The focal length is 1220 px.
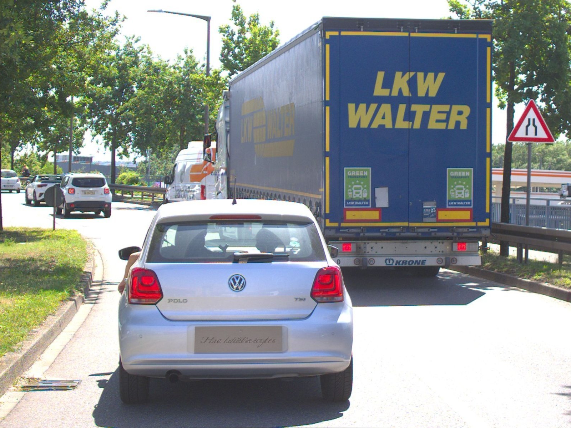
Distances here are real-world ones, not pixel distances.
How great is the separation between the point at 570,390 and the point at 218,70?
149 feet

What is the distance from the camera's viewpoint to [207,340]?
8002 millimetres

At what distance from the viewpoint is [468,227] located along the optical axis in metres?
18.1

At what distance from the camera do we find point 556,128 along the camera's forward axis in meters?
20.8

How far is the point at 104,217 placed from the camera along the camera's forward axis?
4441cm

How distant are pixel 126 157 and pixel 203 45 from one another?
505 inches

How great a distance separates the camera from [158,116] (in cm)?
5867

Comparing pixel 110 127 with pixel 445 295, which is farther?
pixel 110 127

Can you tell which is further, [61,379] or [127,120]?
[127,120]

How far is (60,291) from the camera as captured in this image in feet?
50.7

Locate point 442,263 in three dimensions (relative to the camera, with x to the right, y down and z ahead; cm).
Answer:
(234, 74, 1824)

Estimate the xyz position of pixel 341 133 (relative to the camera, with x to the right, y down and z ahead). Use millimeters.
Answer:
(809, -1142, 17571)

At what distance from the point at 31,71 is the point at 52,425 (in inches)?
529

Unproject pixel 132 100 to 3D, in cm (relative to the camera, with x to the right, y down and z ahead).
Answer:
(-855, -635, 6853)

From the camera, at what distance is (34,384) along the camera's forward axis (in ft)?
31.6

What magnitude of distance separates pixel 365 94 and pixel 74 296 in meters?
5.38

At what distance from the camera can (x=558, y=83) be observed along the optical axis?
71.4 ft

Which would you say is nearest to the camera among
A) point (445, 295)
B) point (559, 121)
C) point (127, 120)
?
point (445, 295)

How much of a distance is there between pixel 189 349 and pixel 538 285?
11.2 metres

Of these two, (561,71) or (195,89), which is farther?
(195,89)

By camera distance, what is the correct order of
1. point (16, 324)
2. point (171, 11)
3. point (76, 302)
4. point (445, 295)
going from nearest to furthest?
point (16, 324), point (76, 302), point (445, 295), point (171, 11)

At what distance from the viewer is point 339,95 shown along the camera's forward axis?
58.1 feet

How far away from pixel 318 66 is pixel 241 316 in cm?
1059
